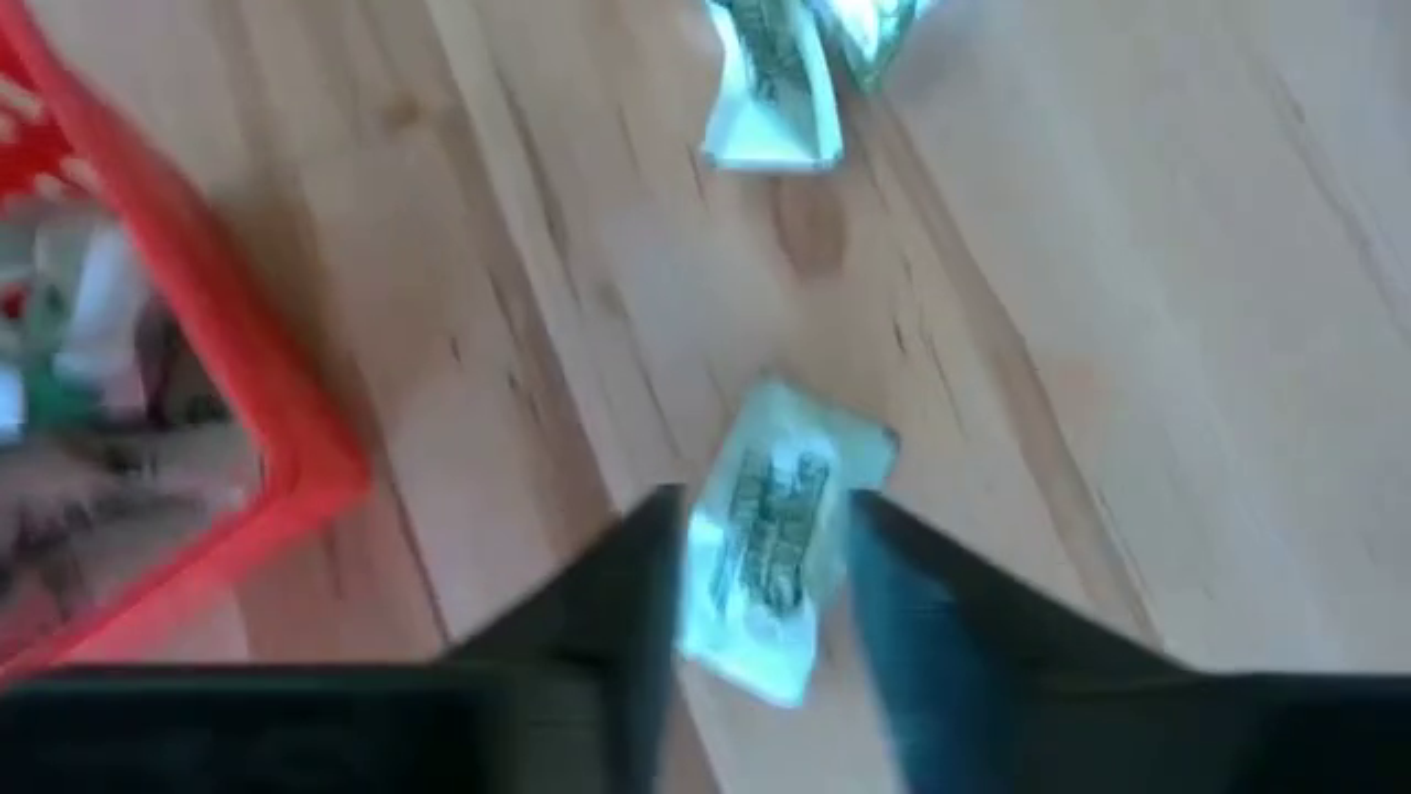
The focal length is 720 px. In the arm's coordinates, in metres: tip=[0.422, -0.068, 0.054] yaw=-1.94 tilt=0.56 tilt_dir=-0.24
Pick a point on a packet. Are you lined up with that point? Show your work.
Packet: pixel (805, 453)
Going straight down, the gripper lands at: (776, 533)
Gap right in the picture ≈ 0.006 m
Gap up in the picture ≈ 0.016 m
Picture right, in the arm's axes = (cos(yaw), sin(yaw)) = (cos(-1.94), sin(-1.94)) = (-0.361, -0.933)
Picture up, in the arm's axes = (-sin(yaw), cos(yaw)) = (0.933, -0.361)
Move = gap right * picture right + gap up * picture up = 0.006 * (-0.361, -0.933) + 0.016 * (0.933, -0.361) = (0.013, -0.011) m
Goal = tip + move = (0.422, -0.068) + (0.013, -0.011) = (0.435, -0.079) m
Distance to move = sqrt(0.013^2 + (-0.011)^2) = 0.017 m
Lined up (within 0.02 m)? 0.017 < 0.02, so yes
